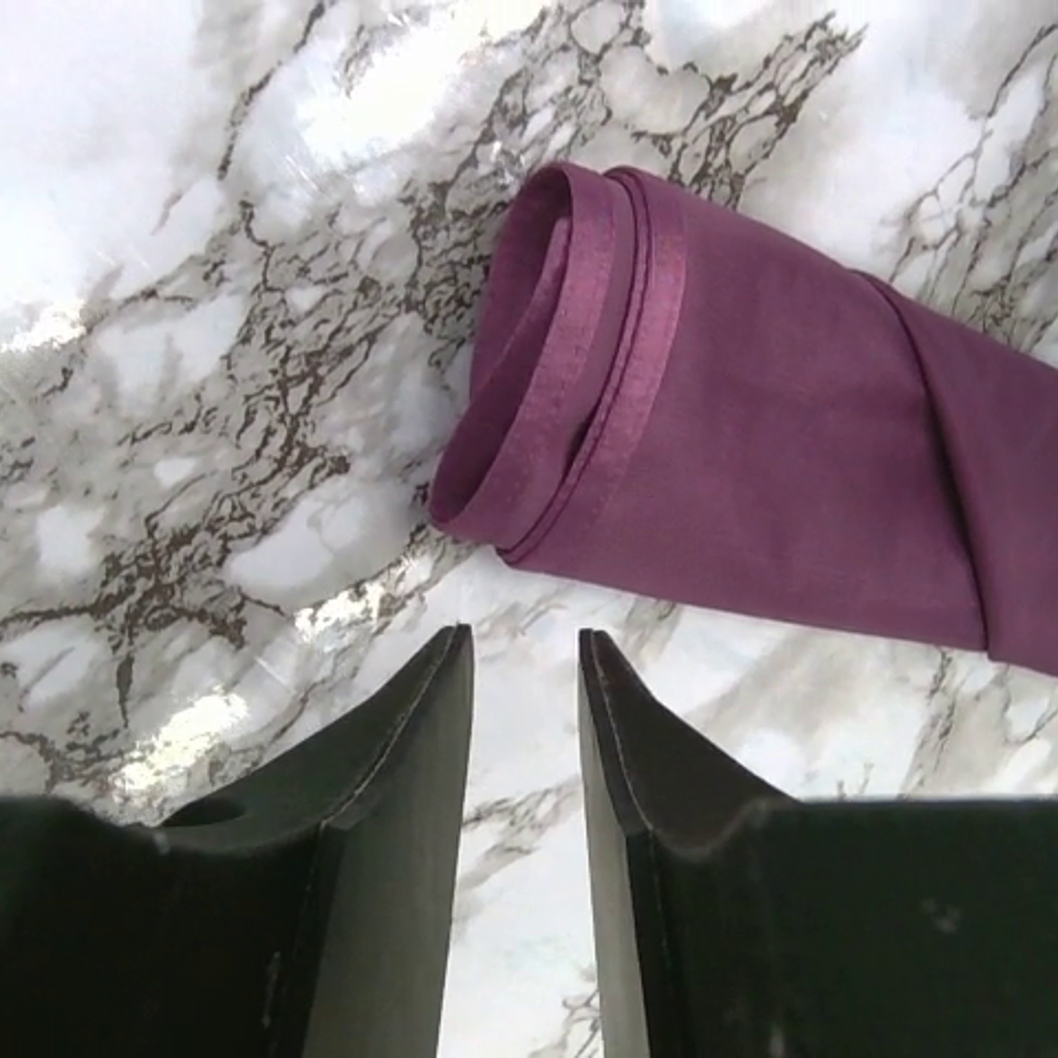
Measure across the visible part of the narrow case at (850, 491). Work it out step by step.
Physical size ≈ 8.2 cm
Edge pixels: (815, 623), (903, 296)
Size in pixels = √((903 - 815)² + (623 - 296)²) = 339 px
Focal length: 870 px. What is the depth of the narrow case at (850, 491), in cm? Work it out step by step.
Depth = focal length × physical size / size in pixels = 870 × 8.2 / 339 = 21.0 cm
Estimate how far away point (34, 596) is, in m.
0.162
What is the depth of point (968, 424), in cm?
21.5
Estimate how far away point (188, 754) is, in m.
0.182
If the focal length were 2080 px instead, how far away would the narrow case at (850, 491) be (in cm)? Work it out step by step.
Depth = focal length × physical size / size in pixels = 2080 × 8.2 / 339 = 50.3 cm
